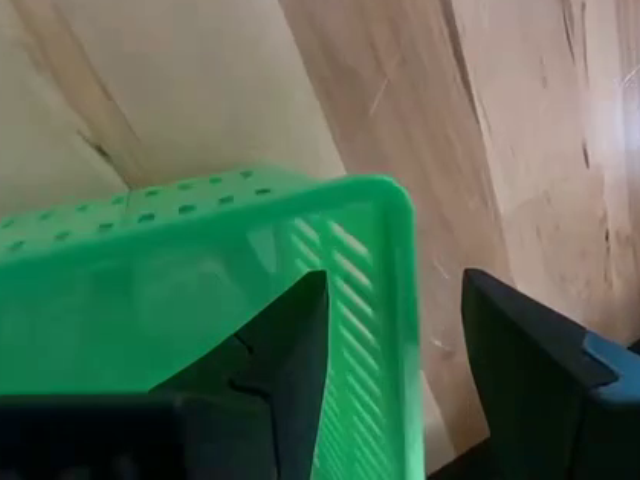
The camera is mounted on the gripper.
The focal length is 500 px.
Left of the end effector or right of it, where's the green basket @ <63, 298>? It's left for the green basket @ <63, 298>.
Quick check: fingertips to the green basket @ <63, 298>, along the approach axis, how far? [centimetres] About 1.1 centimeters, forward only.
